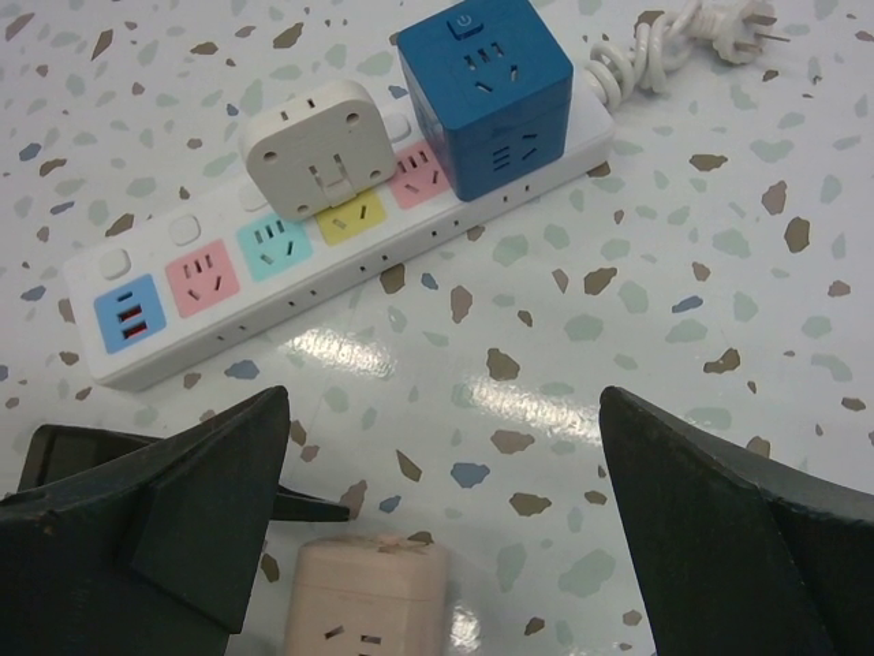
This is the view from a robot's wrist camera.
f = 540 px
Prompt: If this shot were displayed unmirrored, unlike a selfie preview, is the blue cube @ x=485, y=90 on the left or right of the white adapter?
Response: Right.

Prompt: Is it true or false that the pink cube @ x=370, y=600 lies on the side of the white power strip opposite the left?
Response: True.

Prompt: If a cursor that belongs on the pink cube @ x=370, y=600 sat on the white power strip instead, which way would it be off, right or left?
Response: Left.

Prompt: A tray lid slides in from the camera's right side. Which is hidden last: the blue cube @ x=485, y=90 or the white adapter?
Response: The white adapter.

